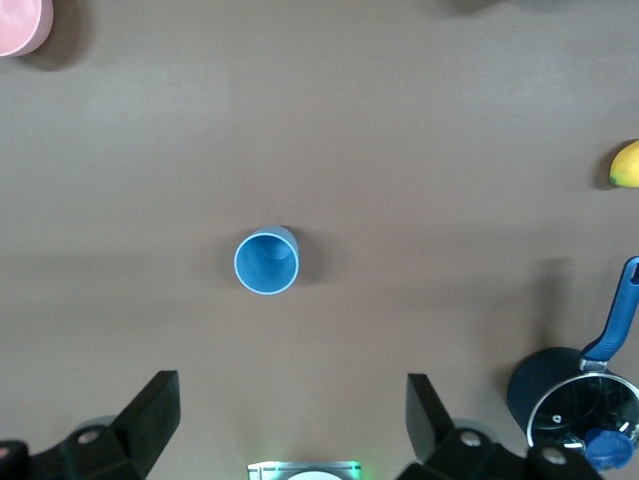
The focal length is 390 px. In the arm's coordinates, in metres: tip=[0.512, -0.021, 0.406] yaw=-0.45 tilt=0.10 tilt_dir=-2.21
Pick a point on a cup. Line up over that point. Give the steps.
Cup: pixel (267, 257)
Going straight down, the gripper lands at: (316, 222)
Error right in the picture ≈ -0.074 m
Error up in the picture ≈ -0.050 m
Picture right, in the arm's axes = (cos(yaw), sin(yaw)) = (cos(-0.45), sin(-0.45)) = (0.900, -0.435)
Picture up, in the arm's axes = (-sin(yaw), cos(yaw)) = (0.435, 0.900)
Move = error right × picture right + error up × picture up = -0.074 × (0.900, -0.435) + (-0.050) × (0.435, 0.900) = (-0.088, -0.013) m
Target = tip + move = (0.512, -0.021) + (-0.088, -0.013) = (0.424, -0.034) m
Length of the move = √((-0.088)² + (-0.013)²) = 0.089 m
Already lined up (within 0.02 m)? 0.089 ≥ 0.02, so no
